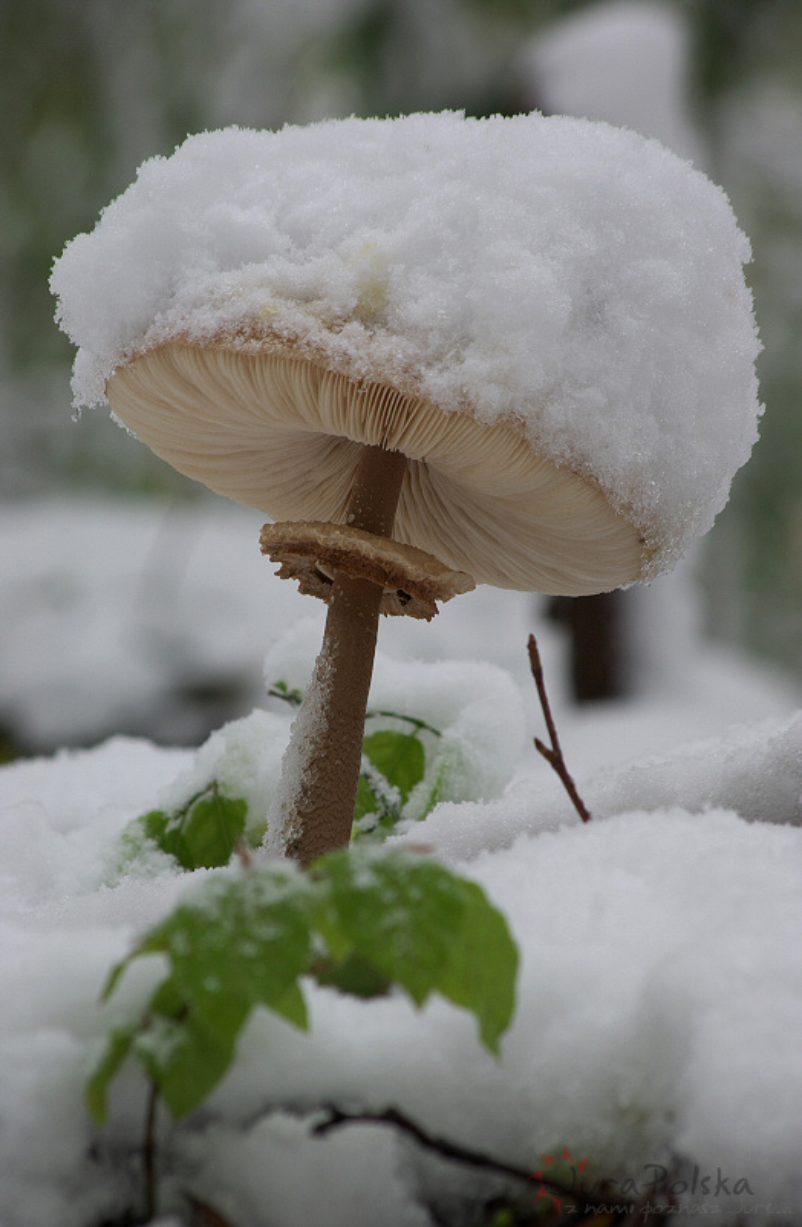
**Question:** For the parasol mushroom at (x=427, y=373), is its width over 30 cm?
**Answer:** No

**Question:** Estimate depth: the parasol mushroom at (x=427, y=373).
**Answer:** The parasol mushroom at (x=427, y=373) sits 29.4 cm from the camera.

